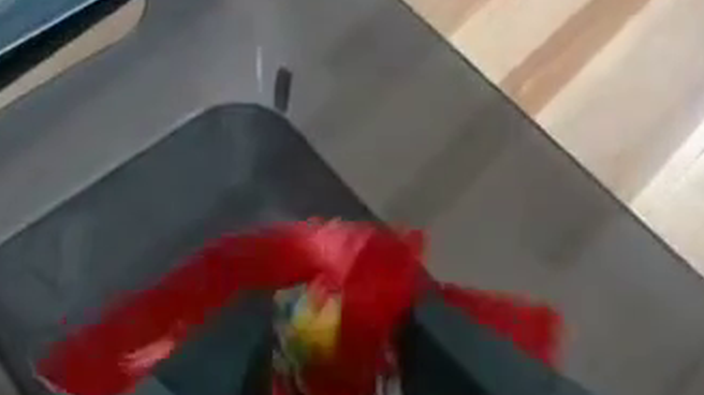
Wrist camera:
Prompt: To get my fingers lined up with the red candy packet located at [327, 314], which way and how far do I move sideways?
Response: Around 0.003 meters left.

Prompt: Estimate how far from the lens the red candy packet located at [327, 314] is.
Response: 0.098 meters from the camera.

